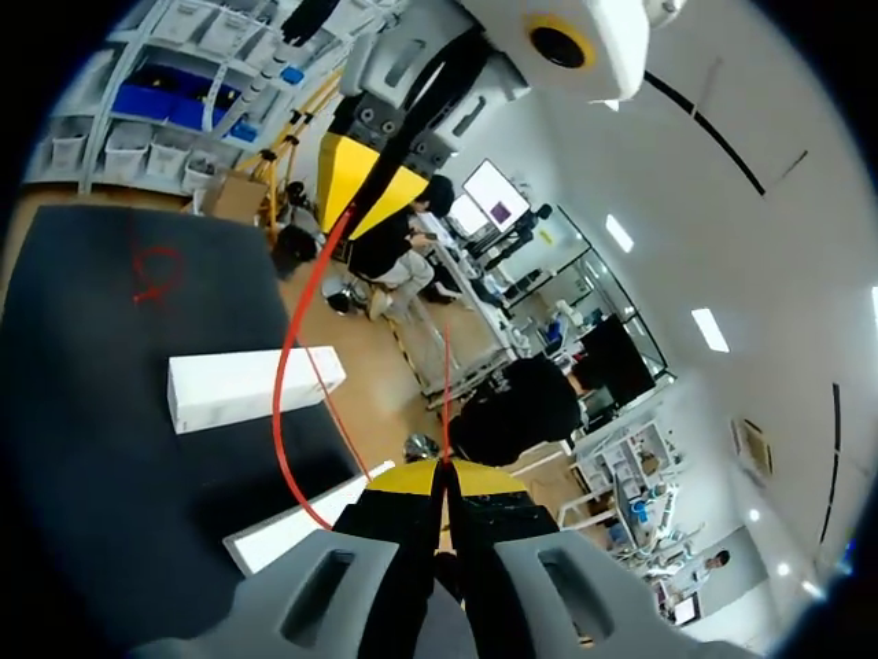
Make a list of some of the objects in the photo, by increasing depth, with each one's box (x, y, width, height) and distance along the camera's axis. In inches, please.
- cardboard box: [167, 346, 179, 88]; 9.5 in
- cardboard box: [200, 170, 69, 57]; 38.8 in
- yellow tripod: [236, 70, 106, 173]; 48.8 in
- computer monitor: [580, 314, 76, 92]; 71.7 in
- white desk: [413, 213, 107, 196]; 80.7 in
- computer monitor: [464, 159, 66, 73]; 86.0 in
- computer monitor: [449, 194, 41, 44]; 93.5 in

